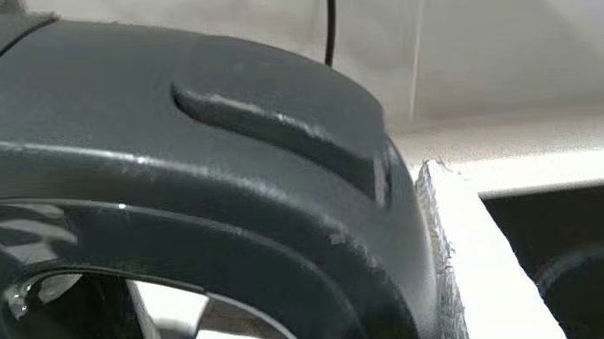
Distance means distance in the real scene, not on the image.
The segment joining the spot at pixel [286, 16] and the spot at pixel [244, 15] has a length of 0.034 m.
The depth of the spot at pixel [244, 15] is 0.457 m.
Measured in 3D, the distance from the spot at pixel [190, 17] to the spot at pixel [557, 254] is 0.367 m.
The 3D distance between the spot at pixel [538, 110] and the spot at pixel [526, 70] comes to 0.055 m.
The camera is separated from the spot at pixel [190, 17] by 0.453 m.
From the viewpoint of this photo, the spot at pixel [538, 110] is 0.561 m away.
The spot at pixel [526, 70] lies at roughly 0.527 m from the camera.
Seen from the camera, the spot at pixel [557, 254] lies at a depth of 0.480 m.
